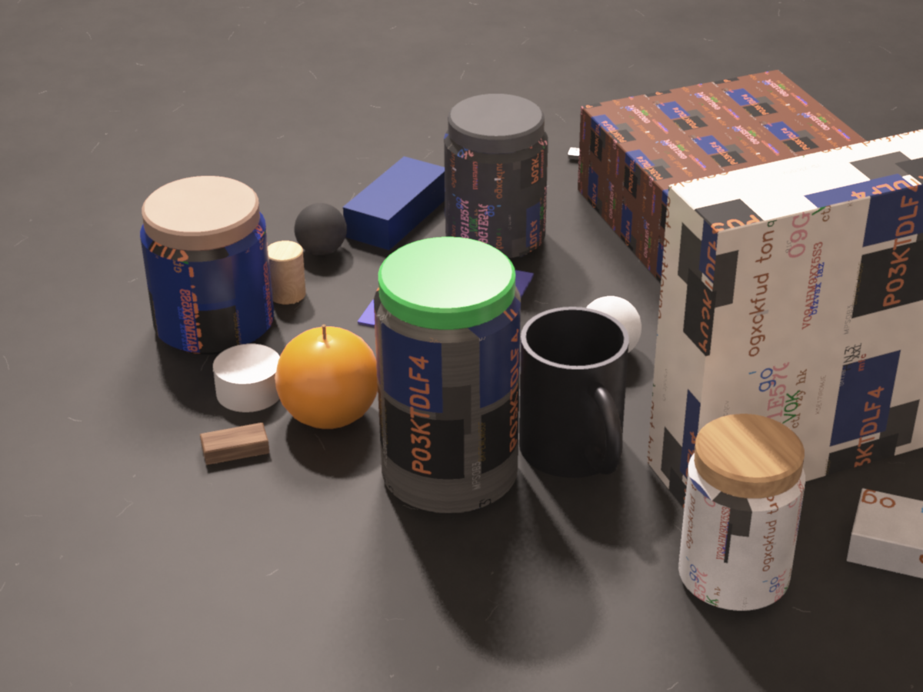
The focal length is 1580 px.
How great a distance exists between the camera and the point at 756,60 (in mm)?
1483

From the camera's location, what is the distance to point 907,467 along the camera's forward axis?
1.001 m

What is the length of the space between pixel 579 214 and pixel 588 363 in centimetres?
26.5

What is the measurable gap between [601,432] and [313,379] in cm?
18.4

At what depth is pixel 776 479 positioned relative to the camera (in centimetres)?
84.1

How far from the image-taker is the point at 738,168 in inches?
45.71

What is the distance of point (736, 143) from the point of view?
46.92 inches

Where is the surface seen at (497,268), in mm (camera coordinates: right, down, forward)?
(21, -45, 912)

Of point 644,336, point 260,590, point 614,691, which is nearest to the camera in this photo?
point 614,691

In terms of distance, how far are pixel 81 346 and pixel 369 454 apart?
0.791ft

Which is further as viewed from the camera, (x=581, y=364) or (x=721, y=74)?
(x=721, y=74)

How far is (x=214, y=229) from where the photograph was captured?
1049mm

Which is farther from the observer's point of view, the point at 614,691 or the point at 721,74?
the point at 721,74

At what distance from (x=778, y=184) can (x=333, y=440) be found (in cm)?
33.2

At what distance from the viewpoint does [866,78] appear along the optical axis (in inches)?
57.08

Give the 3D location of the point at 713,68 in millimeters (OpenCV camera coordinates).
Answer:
(234, -258, 1470)

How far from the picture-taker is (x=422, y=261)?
0.918m

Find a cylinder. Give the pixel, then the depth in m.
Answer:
[246, 377], 1.044 m
